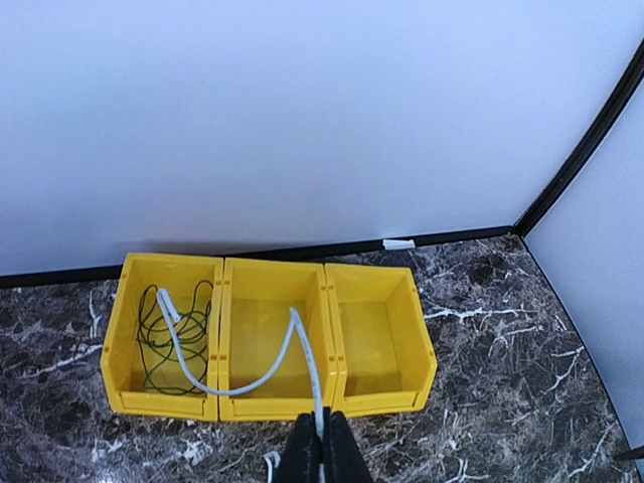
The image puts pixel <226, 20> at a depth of 10.2 inches.
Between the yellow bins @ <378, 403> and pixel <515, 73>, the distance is 18.5 inches.
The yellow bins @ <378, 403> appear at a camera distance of 14.3 inches.
